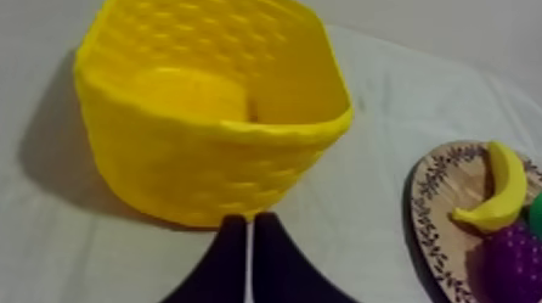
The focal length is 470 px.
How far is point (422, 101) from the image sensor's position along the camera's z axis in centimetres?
60.7

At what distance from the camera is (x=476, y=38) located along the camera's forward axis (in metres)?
0.720

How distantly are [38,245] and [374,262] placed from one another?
263 millimetres

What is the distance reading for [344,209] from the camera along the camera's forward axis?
1.364 feet

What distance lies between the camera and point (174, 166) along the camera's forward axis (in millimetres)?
289

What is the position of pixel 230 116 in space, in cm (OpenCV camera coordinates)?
(-4.0, -3.5, 46.3)

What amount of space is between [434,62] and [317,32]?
14.65 inches

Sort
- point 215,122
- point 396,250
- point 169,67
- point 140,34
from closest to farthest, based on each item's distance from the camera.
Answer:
point 215,122, point 396,250, point 140,34, point 169,67

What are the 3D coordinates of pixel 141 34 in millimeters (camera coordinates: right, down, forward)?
(-126, -114, 439)

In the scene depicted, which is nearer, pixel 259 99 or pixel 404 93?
pixel 259 99

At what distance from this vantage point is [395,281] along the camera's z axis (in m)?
0.368

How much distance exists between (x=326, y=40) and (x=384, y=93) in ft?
0.720

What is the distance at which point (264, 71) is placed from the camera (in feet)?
1.580

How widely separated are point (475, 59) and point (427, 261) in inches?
19.43

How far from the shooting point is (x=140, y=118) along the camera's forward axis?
263mm

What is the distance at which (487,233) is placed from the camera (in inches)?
17.03

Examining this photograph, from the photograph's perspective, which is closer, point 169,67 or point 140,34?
point 140,34

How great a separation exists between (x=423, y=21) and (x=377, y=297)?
1.646 feet

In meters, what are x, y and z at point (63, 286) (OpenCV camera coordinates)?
(-0.134, 0.090, 0.278)

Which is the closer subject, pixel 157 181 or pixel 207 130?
pixel 207 130

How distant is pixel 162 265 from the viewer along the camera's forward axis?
12.41 inches

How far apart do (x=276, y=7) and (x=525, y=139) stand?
0.428 metres

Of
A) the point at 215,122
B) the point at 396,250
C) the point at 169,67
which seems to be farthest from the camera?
the point at 169,67
